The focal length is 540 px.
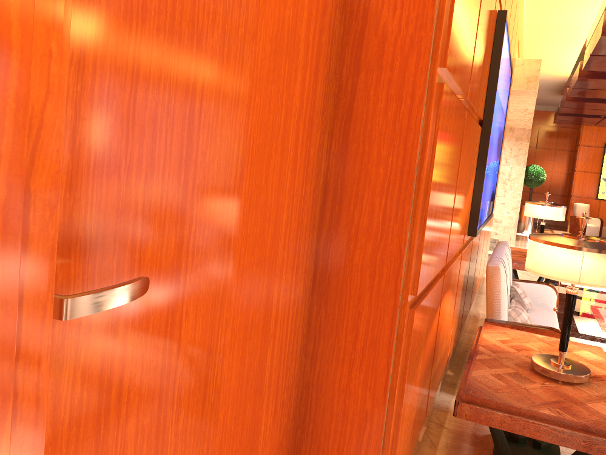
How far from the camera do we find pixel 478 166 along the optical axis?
3477 mm

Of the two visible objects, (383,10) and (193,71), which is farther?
(383,10)

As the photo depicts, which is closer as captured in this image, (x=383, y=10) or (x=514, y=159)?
(x=383, y=10)

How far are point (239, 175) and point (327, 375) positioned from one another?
96cm

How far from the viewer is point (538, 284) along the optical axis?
5053 mm

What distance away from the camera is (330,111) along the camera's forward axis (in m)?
1.90

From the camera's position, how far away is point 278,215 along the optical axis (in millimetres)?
1614

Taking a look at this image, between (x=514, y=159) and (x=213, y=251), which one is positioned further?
(x=514, y=159)

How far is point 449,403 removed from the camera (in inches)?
144

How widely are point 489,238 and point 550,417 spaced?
4.74 meters

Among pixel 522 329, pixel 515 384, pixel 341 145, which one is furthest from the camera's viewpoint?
pixel 522 329

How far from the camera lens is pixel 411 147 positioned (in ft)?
5.91

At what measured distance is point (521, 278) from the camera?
8.35 m

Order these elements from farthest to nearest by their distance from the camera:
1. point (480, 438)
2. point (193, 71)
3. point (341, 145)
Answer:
point (480, 438)
point (341, 145)
point (193, 71)

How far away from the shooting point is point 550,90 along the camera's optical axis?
15.6 m

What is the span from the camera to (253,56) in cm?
133

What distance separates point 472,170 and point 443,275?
0.95 m

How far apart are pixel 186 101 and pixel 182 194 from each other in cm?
20

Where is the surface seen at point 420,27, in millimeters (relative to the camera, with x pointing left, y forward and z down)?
(-388, 1758, -663)

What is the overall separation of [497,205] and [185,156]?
43.3ft

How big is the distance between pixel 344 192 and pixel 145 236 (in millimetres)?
977

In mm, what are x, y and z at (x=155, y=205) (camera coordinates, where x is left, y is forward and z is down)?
(292, 1064, -43)

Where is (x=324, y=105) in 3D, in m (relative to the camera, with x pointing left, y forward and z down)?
(-0.07, 1.83, -0.42)
